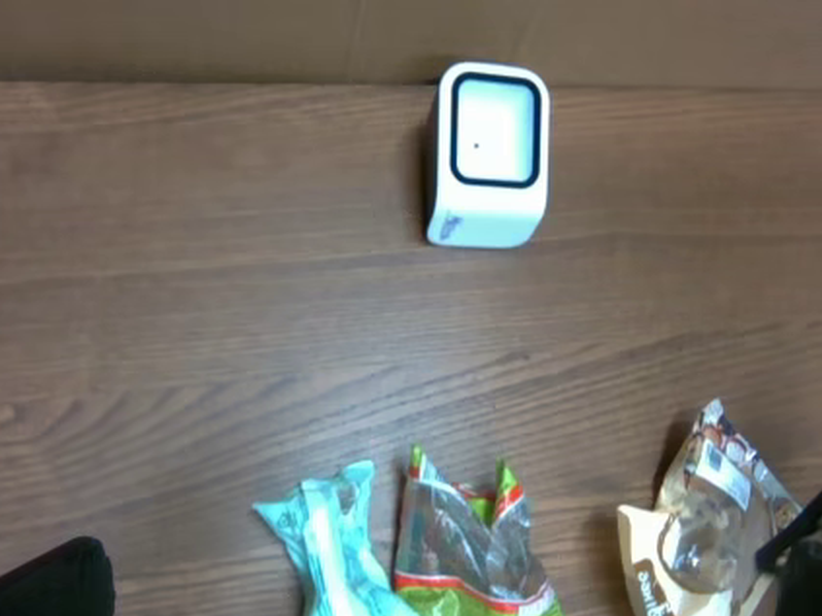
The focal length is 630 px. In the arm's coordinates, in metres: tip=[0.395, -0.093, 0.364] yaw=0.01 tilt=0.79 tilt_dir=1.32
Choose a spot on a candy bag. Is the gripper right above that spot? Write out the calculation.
Candy bag: at (319, 521)
Spot straight below the gripper: (299, 550)
Gap right in the picture ≈ 0.011 m
Gap up in the picture ≈ 0.018 m
Picture right, in the arm's axes = (cos(yaw), sin(yaw)) = (cos(0.01), sin(0.01)) = (1.000, 0.010)
Picture up, in the arm's axes = (-sin(yaw), cos(yaw)) = (-0.010, 1.000)
Move = gap right × picture right + gap up × picture up = 0.011 × (1.000, 0.010) + 0.018 × (-0.010, 1.000) = (0.011, 0.018) m
Target = tip + move = (0.395, -0.093) + (0.011, 0.018) = (0.406, -0.075) m
Length of the move = √(0.011² + 0.018²) = 0.021 m
Lined up (within 0.02 m)? 0.021 ≥ 0.02, so no
